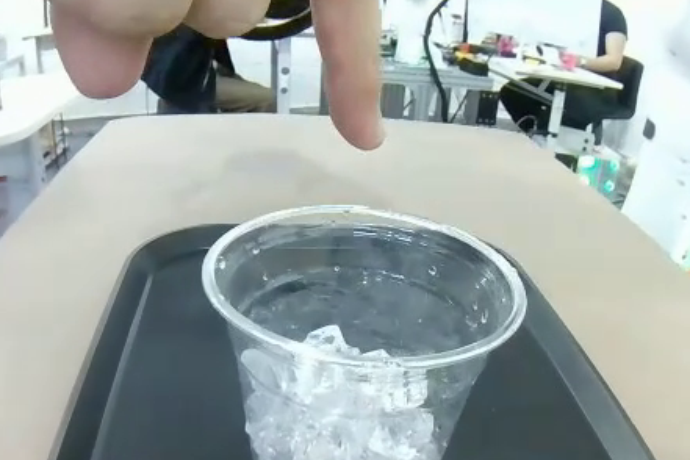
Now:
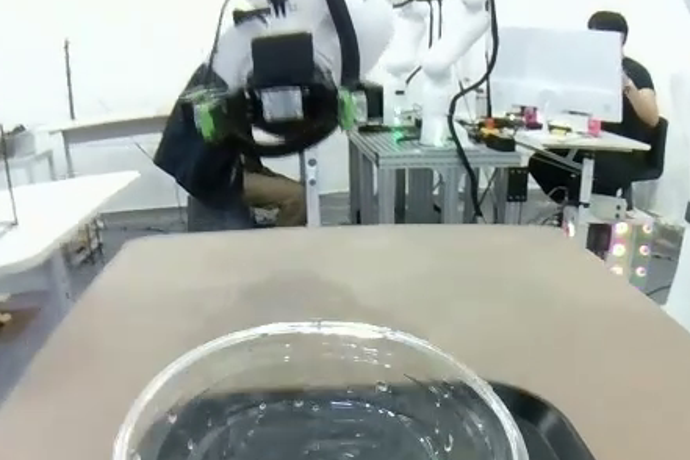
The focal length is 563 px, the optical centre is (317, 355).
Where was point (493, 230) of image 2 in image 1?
[461, 129]
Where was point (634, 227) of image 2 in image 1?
[600, 161]
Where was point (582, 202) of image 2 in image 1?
[551, 132]
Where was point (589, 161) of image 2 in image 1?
[560, 94]
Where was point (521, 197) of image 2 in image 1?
[491, 122]
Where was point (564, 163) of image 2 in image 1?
[535, 93]
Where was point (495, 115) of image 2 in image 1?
[470, 40]
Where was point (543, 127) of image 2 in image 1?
[517, 56]
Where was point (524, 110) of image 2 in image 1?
[500, 38]
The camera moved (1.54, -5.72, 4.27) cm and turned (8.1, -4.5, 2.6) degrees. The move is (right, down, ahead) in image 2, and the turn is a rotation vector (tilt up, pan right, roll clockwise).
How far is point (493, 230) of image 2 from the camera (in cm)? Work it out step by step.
Match in image 1: (461, 129)
Lens distortion: too large to triangulate
Depth ≈ 70.6 cm
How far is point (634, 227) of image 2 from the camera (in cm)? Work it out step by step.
Match in image 1: (600, 161)
Lens distortion: too large to triangulate
Depth ≈ 238.6 cm
